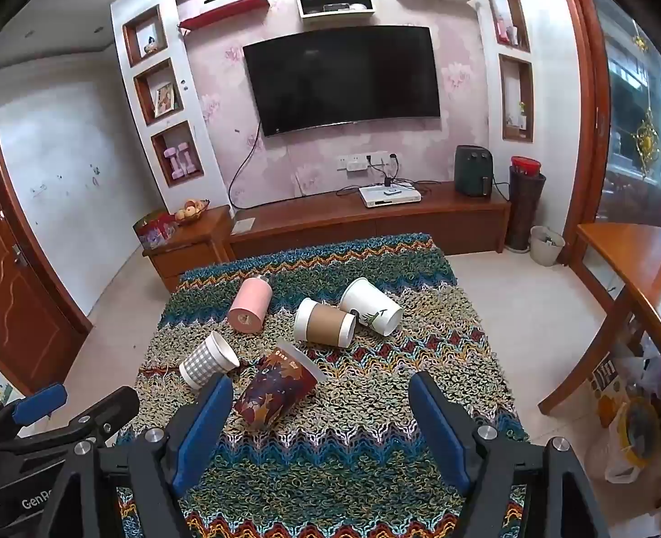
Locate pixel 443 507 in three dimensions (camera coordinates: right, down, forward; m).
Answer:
(0.135, 0.266, 0.213)

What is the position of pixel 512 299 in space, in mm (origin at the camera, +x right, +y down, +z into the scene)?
(993, 138, 1290)

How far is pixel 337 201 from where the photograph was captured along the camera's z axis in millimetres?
1647

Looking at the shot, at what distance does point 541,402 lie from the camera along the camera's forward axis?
2.636ft

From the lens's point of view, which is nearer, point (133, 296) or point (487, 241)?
point (487, 241)

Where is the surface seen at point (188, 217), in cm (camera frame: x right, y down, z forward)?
(-81.6, -31.9, 146.9)

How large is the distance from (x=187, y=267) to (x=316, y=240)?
0.762 m

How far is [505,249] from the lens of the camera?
1.646 meters

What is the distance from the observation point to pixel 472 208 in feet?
4.743

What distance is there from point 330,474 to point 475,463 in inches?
11.53

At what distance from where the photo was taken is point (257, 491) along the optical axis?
0.260 meters

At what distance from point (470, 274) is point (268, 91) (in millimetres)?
1573

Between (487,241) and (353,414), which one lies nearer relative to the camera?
(353,414)

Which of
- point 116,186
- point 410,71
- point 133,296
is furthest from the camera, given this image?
point 116,186

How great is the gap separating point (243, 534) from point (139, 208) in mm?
3225

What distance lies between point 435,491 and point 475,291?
4.395ft

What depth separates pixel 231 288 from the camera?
0.611 metres

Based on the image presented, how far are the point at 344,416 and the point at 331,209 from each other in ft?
4.425

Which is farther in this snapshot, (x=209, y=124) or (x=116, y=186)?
(x=116, y=186)

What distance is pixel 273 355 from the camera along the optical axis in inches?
13.79

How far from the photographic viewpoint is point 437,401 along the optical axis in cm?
8.6

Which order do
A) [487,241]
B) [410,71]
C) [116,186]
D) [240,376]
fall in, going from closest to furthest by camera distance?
[240,376]
[410,71]
[487,241]
[116,186]

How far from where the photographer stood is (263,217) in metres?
1.643
